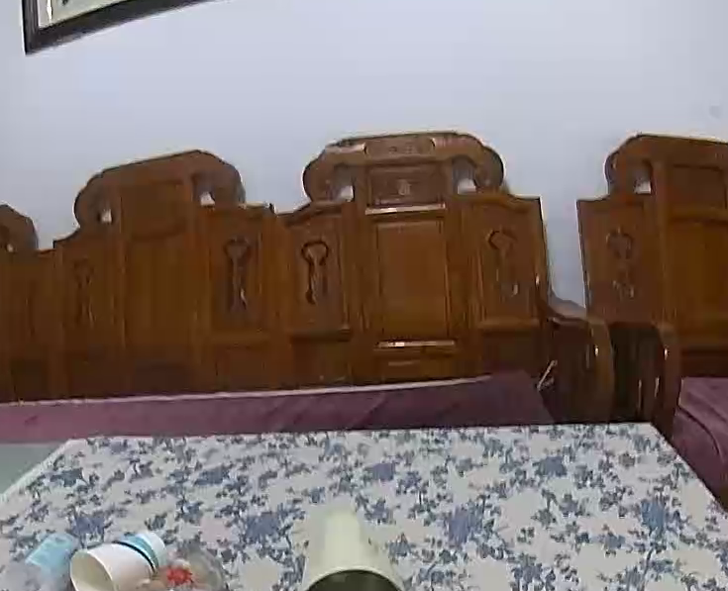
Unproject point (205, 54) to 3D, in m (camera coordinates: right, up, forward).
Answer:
(-0.434, 0.723, 1.650)

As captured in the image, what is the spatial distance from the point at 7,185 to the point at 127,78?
54.5 centimetres

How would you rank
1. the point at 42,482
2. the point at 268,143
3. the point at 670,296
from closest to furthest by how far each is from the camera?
1. the point at 42,482
2. the point at 670,296
3. the point at 268,143

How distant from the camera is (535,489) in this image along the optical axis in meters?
0.704

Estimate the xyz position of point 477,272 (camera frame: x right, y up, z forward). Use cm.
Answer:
(29.3, 6.5, 156.8)

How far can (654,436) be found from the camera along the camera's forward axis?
0.842 metres

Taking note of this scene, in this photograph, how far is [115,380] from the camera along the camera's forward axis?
1.664m

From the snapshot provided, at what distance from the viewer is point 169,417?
1.416m

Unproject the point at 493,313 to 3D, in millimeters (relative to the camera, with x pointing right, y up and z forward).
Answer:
(333, -38, 1553)

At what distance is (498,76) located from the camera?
1.573m

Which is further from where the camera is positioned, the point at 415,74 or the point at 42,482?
the point at 415,74

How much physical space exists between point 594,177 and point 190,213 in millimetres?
1114

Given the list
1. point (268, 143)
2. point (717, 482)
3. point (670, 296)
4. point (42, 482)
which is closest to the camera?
point (42, 482)

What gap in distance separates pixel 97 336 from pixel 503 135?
50.55 inches

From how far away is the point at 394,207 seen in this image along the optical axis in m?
1.607

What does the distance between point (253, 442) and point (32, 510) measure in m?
0.358

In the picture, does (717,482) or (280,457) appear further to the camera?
(717,482)

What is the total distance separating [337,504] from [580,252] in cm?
114.9

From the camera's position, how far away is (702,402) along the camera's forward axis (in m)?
1.205

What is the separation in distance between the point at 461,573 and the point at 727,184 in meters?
1.457

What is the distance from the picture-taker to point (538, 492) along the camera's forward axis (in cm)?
69.7

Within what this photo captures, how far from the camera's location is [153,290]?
5.491ft

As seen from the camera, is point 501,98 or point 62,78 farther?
point 62,78
